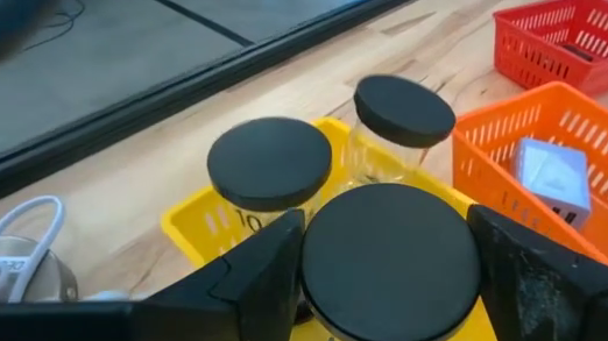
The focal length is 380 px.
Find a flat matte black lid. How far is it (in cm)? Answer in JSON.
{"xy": [384, 263], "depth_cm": 9.2}
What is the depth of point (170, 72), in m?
2.015
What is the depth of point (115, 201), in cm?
24.9
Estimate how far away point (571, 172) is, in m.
0.245
